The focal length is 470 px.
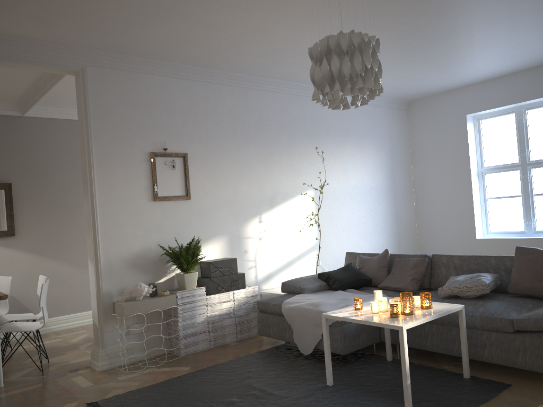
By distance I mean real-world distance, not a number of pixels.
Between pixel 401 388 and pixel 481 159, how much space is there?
175 inches

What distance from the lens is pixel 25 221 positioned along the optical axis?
5701 millimetres

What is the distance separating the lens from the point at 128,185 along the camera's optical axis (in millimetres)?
4328

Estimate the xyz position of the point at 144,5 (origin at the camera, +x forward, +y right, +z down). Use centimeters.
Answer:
(336, -91, -147)

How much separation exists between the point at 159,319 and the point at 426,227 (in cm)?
433

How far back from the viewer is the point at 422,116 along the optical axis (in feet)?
22.9

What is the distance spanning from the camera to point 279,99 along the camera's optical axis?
5.56 metres

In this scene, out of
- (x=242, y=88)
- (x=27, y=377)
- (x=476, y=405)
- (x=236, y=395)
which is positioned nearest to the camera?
(x=476, y=405)

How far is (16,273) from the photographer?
18.4 feet

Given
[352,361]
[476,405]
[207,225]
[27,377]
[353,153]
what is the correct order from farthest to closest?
[353,153] > [207,225] > [27,377] > [352,361] > [476,405]

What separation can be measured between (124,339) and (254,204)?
6.69ft

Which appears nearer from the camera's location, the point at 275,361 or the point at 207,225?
the point at 275,361

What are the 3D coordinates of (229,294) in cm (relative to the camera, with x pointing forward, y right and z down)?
(465, -42, 83)

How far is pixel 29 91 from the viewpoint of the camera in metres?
5.10

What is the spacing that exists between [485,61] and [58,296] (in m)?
5.85

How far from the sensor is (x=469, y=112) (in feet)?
21.1

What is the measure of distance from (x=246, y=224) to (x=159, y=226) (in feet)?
3.38

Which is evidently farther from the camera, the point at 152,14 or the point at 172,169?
the point at 172,169

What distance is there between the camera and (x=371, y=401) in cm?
296

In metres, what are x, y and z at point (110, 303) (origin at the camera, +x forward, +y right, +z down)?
(4.16, -1.43, 0.82)

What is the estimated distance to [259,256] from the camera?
5.24m

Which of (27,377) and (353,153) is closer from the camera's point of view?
(27,377)

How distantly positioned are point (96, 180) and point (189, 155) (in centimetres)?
98
